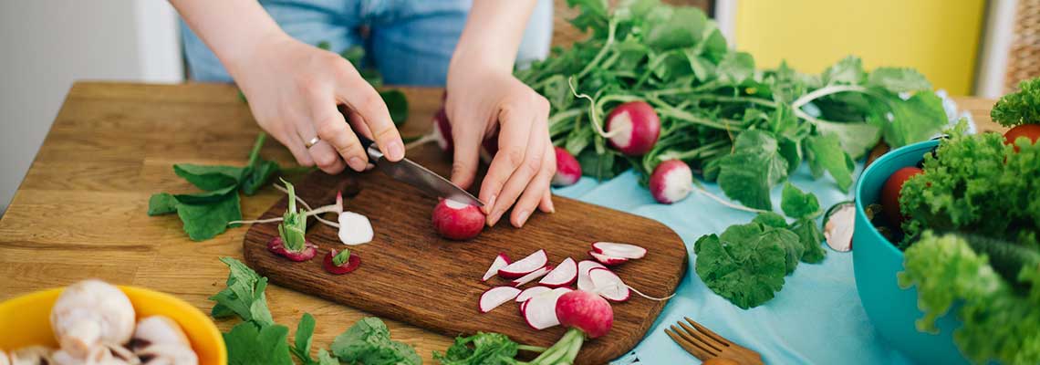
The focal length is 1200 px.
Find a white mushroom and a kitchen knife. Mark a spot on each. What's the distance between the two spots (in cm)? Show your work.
White mushroom: pixel (91, 318), depth: about 66.0 cm
Kitchen knife: pixel (417, 176), depth: about 91.2 cm
Difference in the image plane: about 17.7 cm
Depth difference = 91.2 - 66.0 = 25.2 cm
Straight-line distance = sqrt(difference in the image plane^2 + depth difference^2) = sqrt(17.7^2 + 25.2^2) = 30.8 cm
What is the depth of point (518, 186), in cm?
89.8
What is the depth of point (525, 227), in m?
0.899
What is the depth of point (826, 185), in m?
0.983
